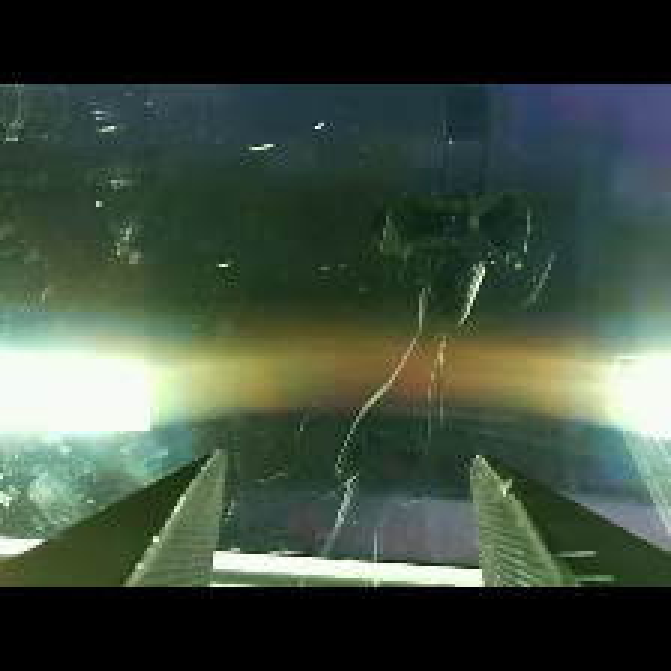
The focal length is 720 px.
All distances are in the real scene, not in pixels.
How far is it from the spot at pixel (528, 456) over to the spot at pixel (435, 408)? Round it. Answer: 6 cm.
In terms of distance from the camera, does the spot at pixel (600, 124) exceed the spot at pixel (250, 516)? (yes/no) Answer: No.
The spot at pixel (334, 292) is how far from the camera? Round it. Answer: 38 cm.
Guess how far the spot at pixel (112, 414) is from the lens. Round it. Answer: 43 cm.
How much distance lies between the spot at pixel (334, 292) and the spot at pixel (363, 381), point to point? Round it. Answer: 5 cm.
